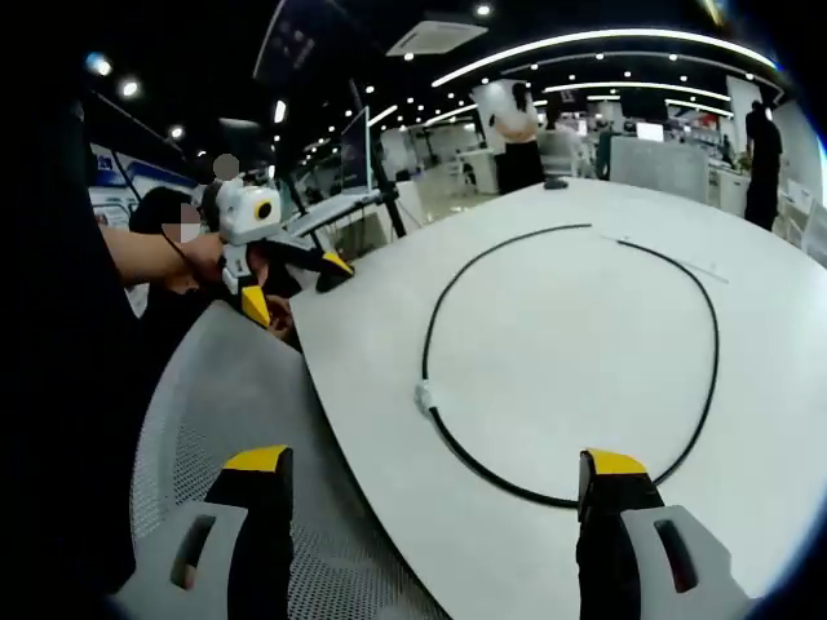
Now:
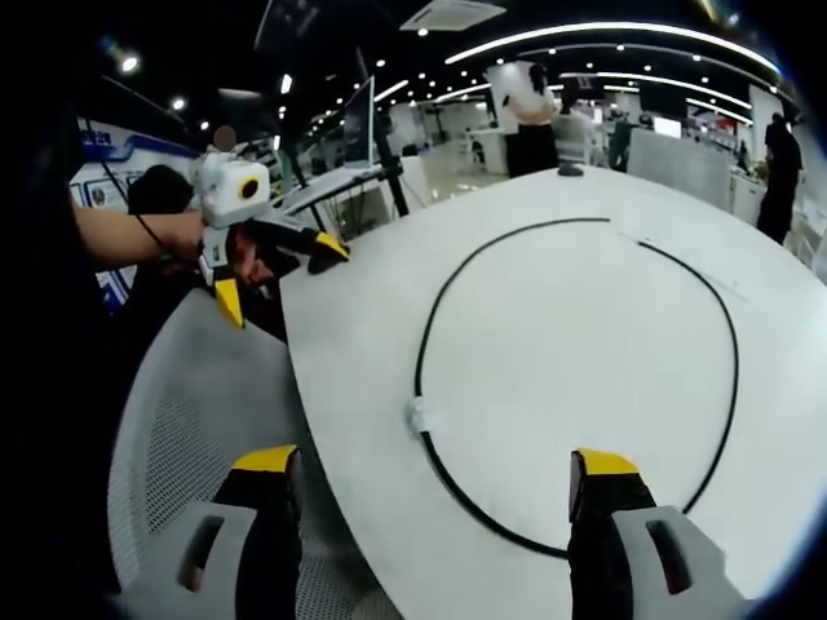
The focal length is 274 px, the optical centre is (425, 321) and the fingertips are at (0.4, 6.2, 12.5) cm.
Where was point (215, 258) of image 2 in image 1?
[238, 270]
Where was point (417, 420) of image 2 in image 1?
[425, 399]
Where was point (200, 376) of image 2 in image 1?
[222, 380]
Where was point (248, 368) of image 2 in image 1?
[267, 374]
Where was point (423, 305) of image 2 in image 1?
[423, 313]
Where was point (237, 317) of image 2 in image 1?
[265, 317]
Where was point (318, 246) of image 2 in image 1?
[325, 263]
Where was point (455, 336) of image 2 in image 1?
[456, 339]
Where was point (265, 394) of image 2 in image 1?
[285, 396]
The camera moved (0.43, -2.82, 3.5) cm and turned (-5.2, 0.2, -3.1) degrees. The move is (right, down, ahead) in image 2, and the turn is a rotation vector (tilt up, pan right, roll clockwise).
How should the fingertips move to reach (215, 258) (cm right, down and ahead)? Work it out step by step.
Match in image 1: (238, 270)
Lens distortion: too large to triangulate
Depth ≈ 21.3 cm
Right of the camera ≈ -21.4 cm
Down from the camera ≈ -6.4 cm
Offset = (right, down, depth) − fingertips = (-21.4, -6.4, 21.3) − (0.4, 6.2, 12.5) = (-21.8, -12.6, 8.8) cm
Is that point where the fingertips would close? no
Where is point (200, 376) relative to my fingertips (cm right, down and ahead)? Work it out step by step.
Match in image 1: (222, 380)
Lens distortion: too large to triangulate
Depth ≈ 20.9 cm
Right of the camera ≈ -23.3 cm
Down from the camera ≈ 5.8 cm
Offset = (right, down, depth) − fingertips = (-23.3, 5.8, 20.9) − (0.4, 6.2, 12.5) = (-23.7, -0.4, 8.4) cm
Is that point where the fingertips would close? no
